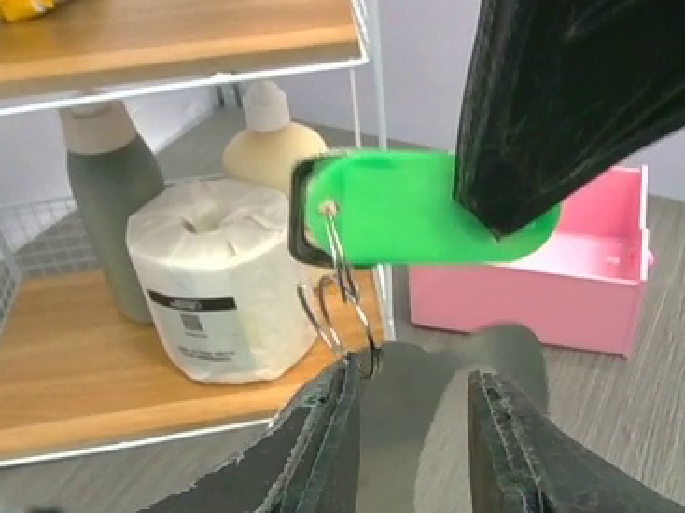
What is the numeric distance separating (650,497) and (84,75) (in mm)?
346

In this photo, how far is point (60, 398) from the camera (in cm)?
52.8

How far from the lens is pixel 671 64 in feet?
0.378

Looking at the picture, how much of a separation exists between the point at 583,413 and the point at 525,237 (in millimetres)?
378

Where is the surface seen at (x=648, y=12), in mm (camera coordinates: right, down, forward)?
(47, -38, 110)

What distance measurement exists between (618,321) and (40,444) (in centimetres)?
39.8

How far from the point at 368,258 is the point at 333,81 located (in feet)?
2.400

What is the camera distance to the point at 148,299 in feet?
1.621

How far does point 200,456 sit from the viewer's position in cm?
48.8

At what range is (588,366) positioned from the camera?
0.509 meters

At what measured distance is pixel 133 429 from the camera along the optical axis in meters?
0.498

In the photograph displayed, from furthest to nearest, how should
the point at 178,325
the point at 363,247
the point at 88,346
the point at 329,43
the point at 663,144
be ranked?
1. the point at 663,144
2. the point at 88,346
3. the point at 178,325
4. the point at 329,43
5. the point at 363,247

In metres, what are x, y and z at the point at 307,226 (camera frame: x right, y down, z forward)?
(-0.006, -0.005, 0.132)

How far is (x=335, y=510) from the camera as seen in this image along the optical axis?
0.097 meters

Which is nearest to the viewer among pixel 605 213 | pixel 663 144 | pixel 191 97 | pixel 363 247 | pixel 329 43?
pixel 363 247

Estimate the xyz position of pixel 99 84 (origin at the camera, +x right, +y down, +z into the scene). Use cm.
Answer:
(-11.4, -8.1, 36.9)

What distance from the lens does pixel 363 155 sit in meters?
0.128

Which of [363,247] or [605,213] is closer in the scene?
[363,247]

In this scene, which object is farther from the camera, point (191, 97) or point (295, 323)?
point (191, 97)

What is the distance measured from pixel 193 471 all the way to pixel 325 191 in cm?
39.3

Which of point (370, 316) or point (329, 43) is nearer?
point (329, 43)

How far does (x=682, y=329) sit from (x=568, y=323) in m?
0.097

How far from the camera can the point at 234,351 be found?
493mm
